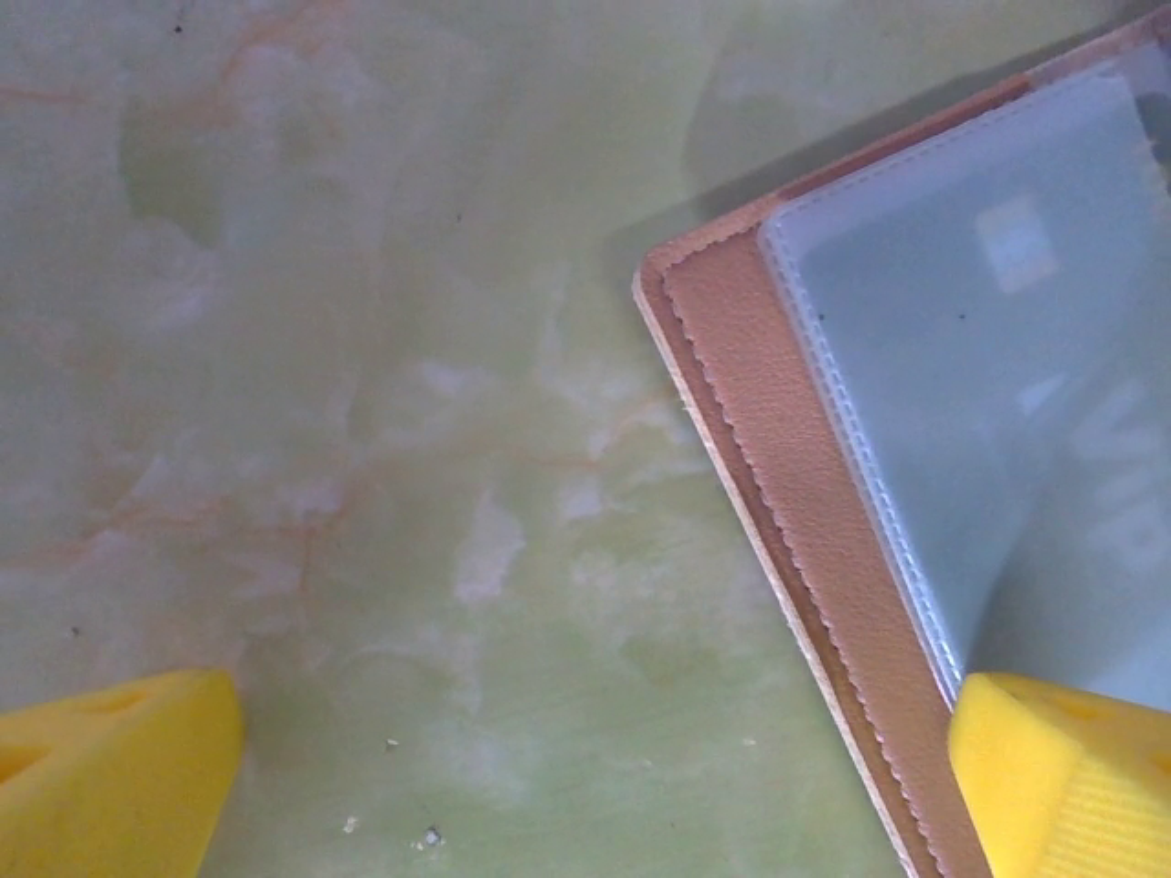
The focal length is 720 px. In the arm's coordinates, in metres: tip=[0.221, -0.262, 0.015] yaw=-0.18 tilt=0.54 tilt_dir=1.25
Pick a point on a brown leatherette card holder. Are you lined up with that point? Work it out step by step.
Brown leatherette card holder: pixel (705, 291)
Going straight down, the gripper lands at: (592, 657)
Gap right in the image ~ 0.015 m
Gap up in the image ~ 0.051 m
Image right, in the arm's axes = (cos(yaw), sin(yaw)) = (cos(-0.18), sin(-0.18)) = (0.984, -0.179)
Image up, in the arm's axes = (-sin(yaw), cos(yaw)) = (0.179, 0.984)
Move = gap right * image right + gap up * image up = 0.015 * (0.984, -0.179) + 0.051 * (0.179, 0.984) = (0.024, 0.047) m
Goal = tip + move = (0.221, -0.262) + (0.024, 0.047) = (0.245, -0.215) m
Distance to move = sqrt(0.024**2 + 0.047**2) = 0.053 m
Lined up (within 0.02 m)? 0.053 >= 0.02, so no
